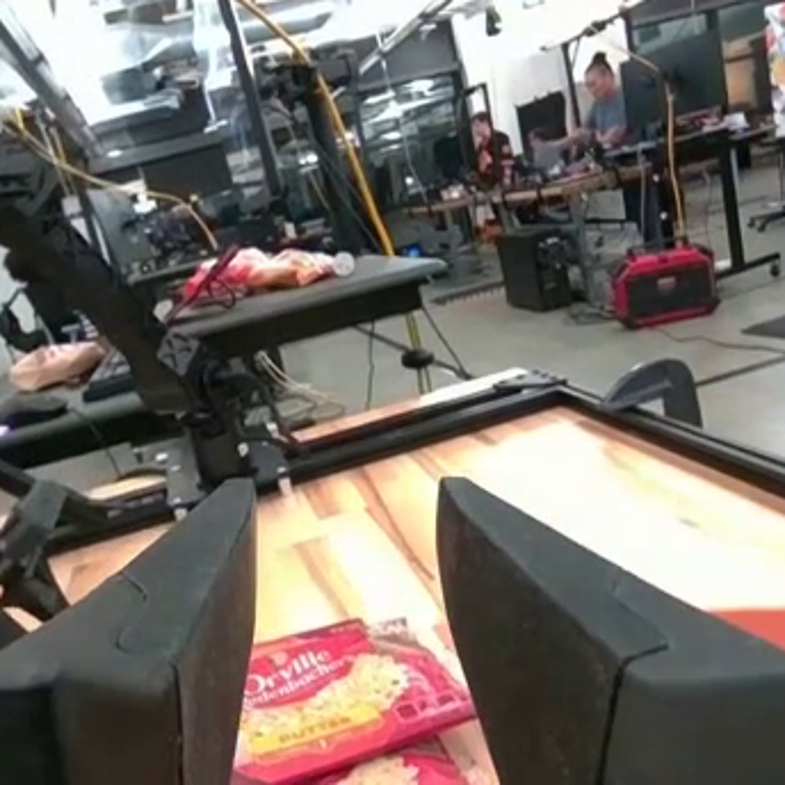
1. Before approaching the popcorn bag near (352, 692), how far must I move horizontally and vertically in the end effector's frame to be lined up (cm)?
right 2.2, then down 23.1
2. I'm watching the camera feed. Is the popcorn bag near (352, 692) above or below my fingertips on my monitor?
below
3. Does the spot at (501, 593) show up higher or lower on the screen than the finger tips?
lower
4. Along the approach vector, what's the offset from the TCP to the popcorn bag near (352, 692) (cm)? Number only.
20.5
